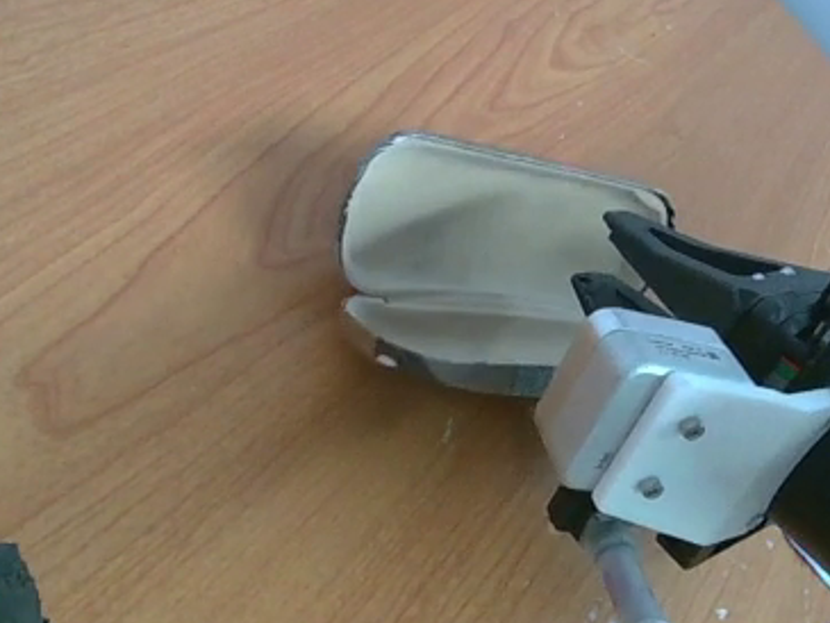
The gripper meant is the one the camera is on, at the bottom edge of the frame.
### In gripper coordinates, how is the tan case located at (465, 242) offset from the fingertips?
0.002 metres to the right, then 0.060 metres down, then 0.242 metres forward

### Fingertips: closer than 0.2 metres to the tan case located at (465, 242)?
No

